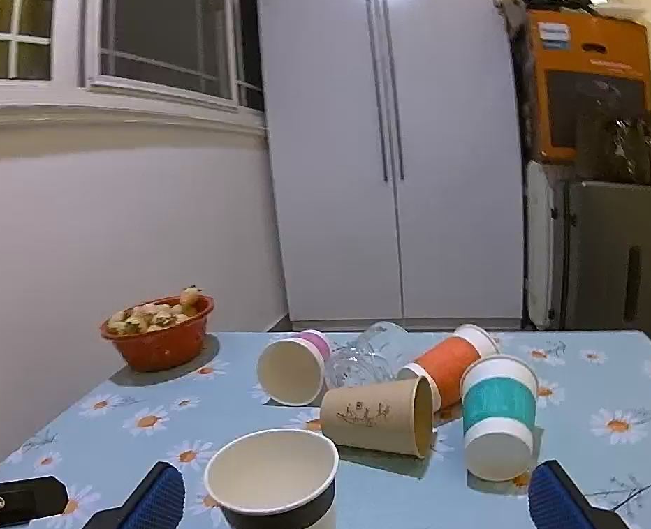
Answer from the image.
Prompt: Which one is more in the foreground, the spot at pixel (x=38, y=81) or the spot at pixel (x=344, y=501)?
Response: The spot at pixel (x=344, y=501)

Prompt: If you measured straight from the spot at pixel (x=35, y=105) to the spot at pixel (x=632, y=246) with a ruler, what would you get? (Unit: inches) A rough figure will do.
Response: About 60 inches

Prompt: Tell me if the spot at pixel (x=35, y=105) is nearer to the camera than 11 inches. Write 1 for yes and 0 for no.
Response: 0

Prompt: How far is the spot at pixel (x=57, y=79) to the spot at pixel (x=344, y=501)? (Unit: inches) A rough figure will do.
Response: About 40 inches

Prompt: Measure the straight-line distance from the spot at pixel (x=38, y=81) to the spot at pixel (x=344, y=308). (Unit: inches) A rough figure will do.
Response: About 58 inches

